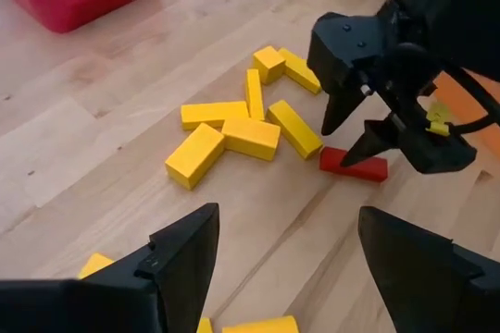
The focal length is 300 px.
Could you estimate how far the yellow block near [189, 162] is from the camera? Roughly is fine.

0.29 metres

How wide does the hand have to open to take the yellow block near [189, 162]? Roughly is fine.

0.04 metres

Along whichever side is longest, how long is the yellow block near [189, 162]? Roughly is fine.

0.07 metres

distance the red block near [370, 170] and the yellow block near [189, 162]
Roughly is fine.

0.20 metres

The red block near [370, 170] — depth? Roughly is fine.

0.34 metres

